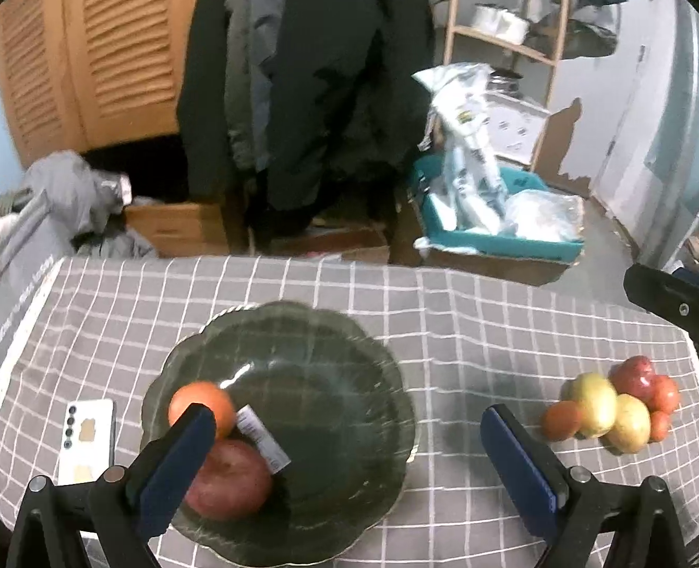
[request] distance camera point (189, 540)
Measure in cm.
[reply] 18.3 centimeters
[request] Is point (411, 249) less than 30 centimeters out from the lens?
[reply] no
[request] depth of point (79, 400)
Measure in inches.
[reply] 10.3 inches
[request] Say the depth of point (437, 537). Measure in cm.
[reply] 19.1 centimeters
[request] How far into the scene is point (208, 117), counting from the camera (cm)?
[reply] 49.8 centimeters
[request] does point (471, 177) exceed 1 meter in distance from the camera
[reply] no
